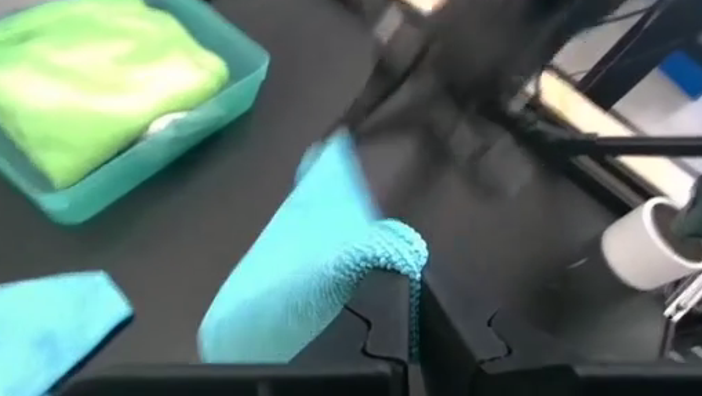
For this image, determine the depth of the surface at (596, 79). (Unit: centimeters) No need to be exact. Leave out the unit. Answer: 101
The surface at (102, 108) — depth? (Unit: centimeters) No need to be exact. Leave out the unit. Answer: 41
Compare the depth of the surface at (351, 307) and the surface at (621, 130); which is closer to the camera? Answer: surface at (351, 307)
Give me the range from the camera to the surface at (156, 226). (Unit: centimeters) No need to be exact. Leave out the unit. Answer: 42
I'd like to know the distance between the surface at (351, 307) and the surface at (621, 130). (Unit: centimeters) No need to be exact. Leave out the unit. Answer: 75
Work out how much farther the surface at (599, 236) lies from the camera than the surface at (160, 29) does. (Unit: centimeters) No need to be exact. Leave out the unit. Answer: 9
